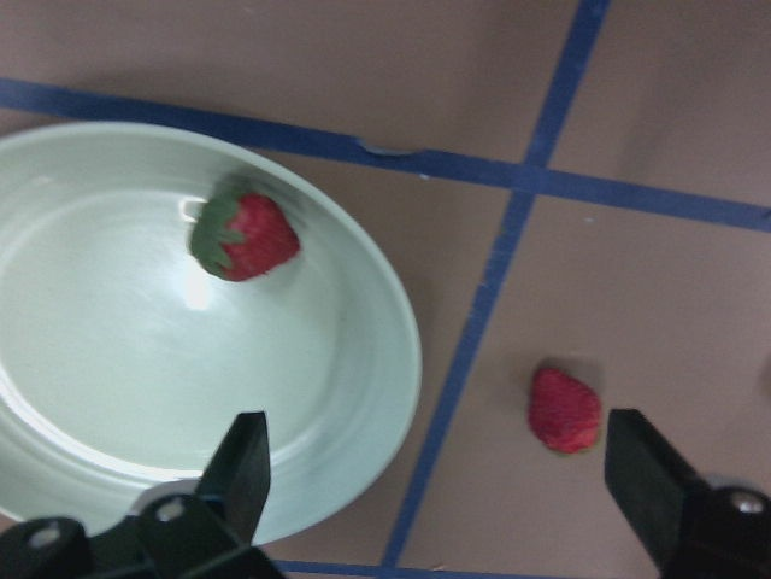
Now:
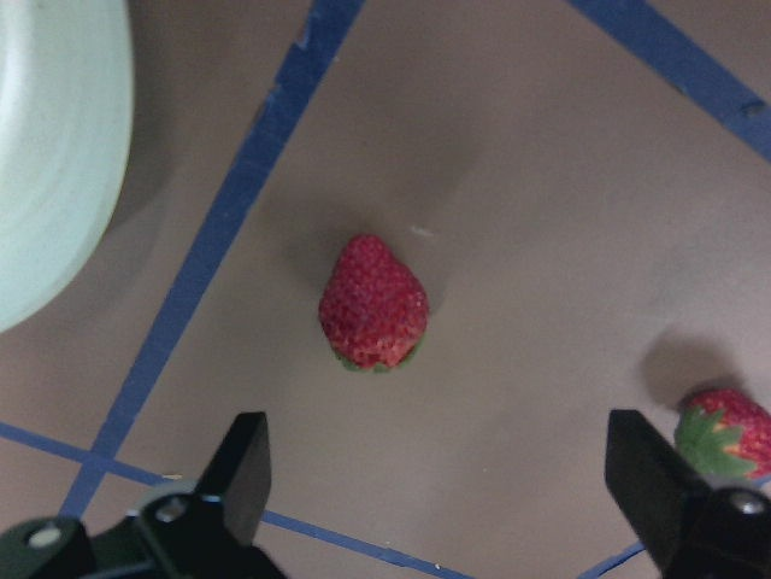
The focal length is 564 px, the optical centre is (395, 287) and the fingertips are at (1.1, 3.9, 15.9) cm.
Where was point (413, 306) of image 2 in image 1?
[593, 406]
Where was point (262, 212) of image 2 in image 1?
[475, 377]
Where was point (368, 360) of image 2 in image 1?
[574, 448]
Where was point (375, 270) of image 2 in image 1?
[561, 391]
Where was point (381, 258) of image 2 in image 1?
[562, 382]
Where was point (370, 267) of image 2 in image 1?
[558, 390]
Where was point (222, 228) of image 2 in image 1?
[453, 393]
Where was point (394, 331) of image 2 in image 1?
[586, 426]
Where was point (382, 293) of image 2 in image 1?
[571, 405]
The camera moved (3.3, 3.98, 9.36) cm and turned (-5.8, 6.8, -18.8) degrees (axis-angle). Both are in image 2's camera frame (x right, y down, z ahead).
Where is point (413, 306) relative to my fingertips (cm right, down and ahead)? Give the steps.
Same point in image 1: (593, 406)
Lens distortion: small
Corrected for the turn = (593, 406) rotated by (5.8, -6.8, 18.8) degrees = (482, 389)
Shift in y = 389 - 306 = 83 px
Pixels from centre = 389 - 287 = 102 px
Depth = (focal length * move down - pixels from centre * move ahead) / shift = (564 * 3.98 - 102 * 9.36) / 83 = (2244.72 - 954.72) / 83 = 1290 / 83 = 15.5 cm
Right of the camera = (x - centre x) * depth / focal length = (413 - 395) * 15.5 / 564 = 0.5 cm
Down from the camera = (y - centre y) * depth / focal length = (306 - 287) * 15.5 / 564 = 0.5 cm
From the fingertips = (right, down, depth) - fingertips = (0.5, 0.5, 15.5) - (1.1, 3.9, 15.9) = (-0.6, -3.4, -0.4) cm
Between the fingers? no
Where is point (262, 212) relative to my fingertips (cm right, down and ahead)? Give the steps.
Same point in image 1: (475, 377)
Lens distortion: small
Corrected for the turn = (475, 377) rotated by (5.8, -6.8, 18.8) degrees = (385, 329)
Shift in x = 385 - 262 = 123 px
Pixels from centre = 385 - 395 = -10 px
Depth = (focal length * move right - pixels from centre * move ahead) / shift = (564 * 3.3 - (-10) * 9.36) / 123 = (1861.2 - (-93.6)) / 123 = 1954.8 / 123 = 15.9 cm
Right of the camera = (x - centre x) * depth / focal length = (262 - 395) * 15.9 / 564 = -3.7 cm
Down from the camera = (y - centre y) * depth / focal length = (212 - 287) * 15.9 / 564 = -2.1 cm
From the fingertips = (right, down, depth) - fingertips = (-3.7, -2.1, 15.9) - (1.1, 3.9, 15.9) = (-4.8, -6.0, 0.0) cm
Between the fingers? no
